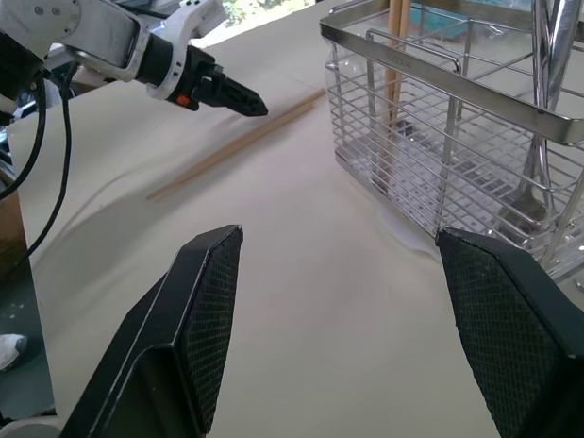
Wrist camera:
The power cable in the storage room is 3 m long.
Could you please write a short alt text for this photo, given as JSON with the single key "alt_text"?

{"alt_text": "An open black gripper above a pale tabletop, with a wire basket of utensils on the right and another robot arm near thin wooden sticks at the upper left."}

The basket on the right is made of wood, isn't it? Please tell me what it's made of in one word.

Metal

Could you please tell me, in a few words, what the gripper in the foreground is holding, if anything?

Nothing, its jaws are empty

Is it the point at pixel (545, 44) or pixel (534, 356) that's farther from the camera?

point at pixel (545, 44)

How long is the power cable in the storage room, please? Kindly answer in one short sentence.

The power cable in the storage room is 3 m long.

